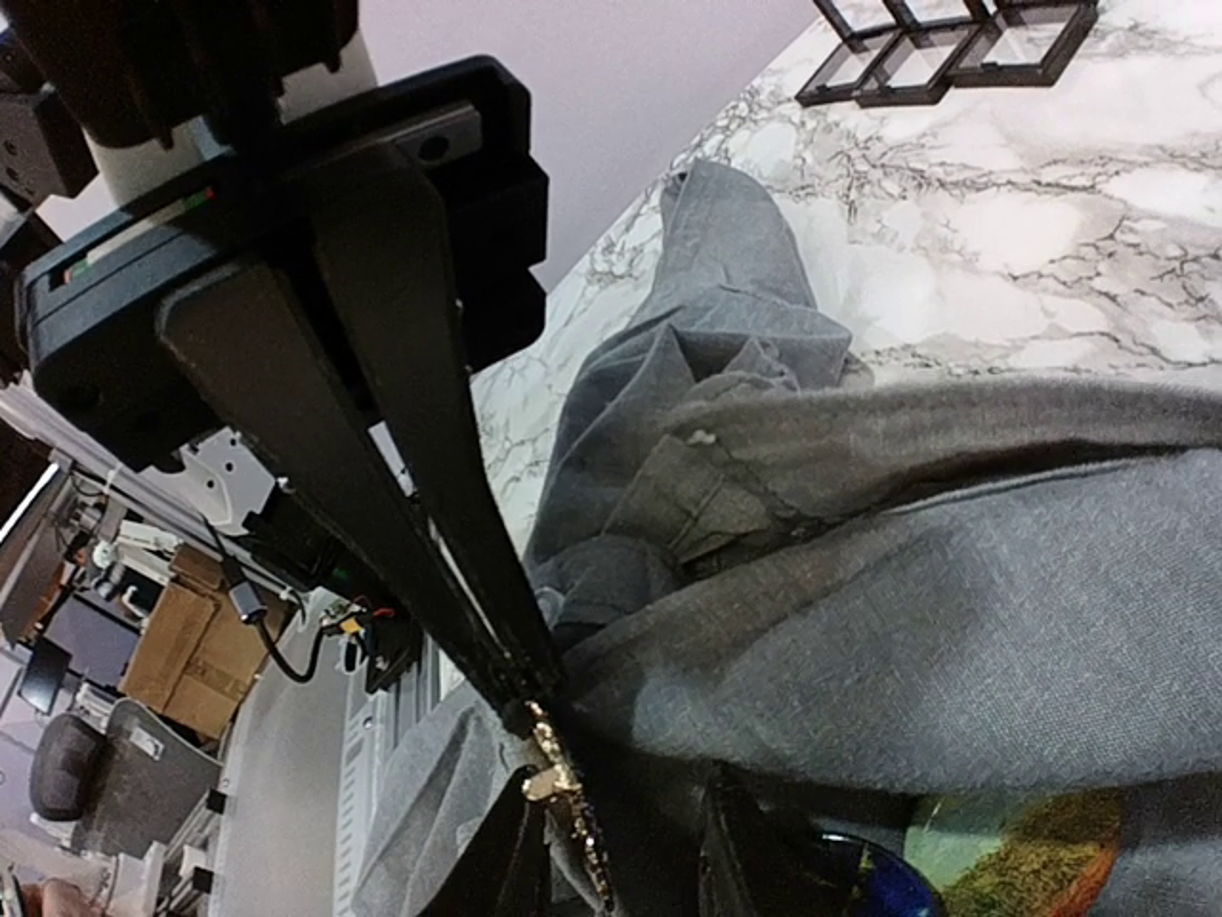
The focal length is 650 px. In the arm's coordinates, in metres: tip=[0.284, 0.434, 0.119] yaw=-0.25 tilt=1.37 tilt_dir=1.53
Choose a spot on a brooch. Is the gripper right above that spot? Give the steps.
Brooch: pixel (554, 774)
Spot straight below the gripper: (650, 800)
Gap right in the image ≈ 0.006 m, after correcting for the viewing angle (in raw pixels, the point is left of the landing spot)
Gap up in the image ≈ -0.004 m
Image right, in the arm's axes = (cos(yaw), sin(yaw)) = (cos(-0.25), sin(-0.25)) = (0.969, -0.247)
Image up, in the arm's axes = (-sin(yaw), cos(yaw)) = (0.247, 0.969)
Move = gap right × image right + gap up × image up = 0.006 × (0.969, -0.247) + (-0.004) × (0.247, 0.969) = (0.005, -0.005) m
Goal = tip + move = (0.284, 0.434) + (0.005, -0.005) = (0.289, 0.429) m
Distance to move = √(0.005² + (-0.005)²) = 0.007 m
Lined up (within 0.02 m)? 0.007 < 0.02, so yes
